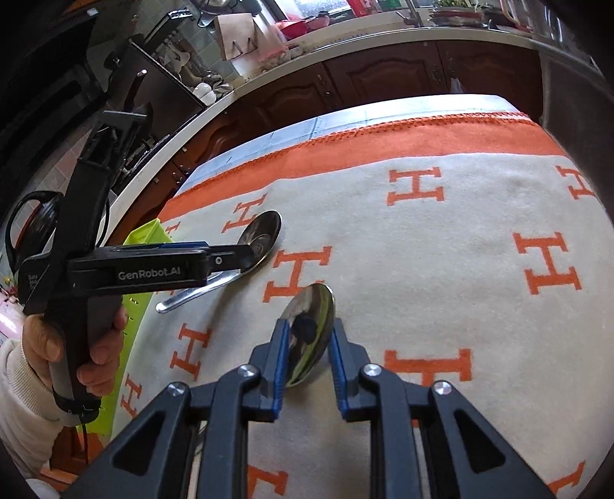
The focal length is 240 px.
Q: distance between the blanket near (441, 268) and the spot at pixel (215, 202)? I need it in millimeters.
291 mm
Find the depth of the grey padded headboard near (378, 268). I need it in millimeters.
not in the image
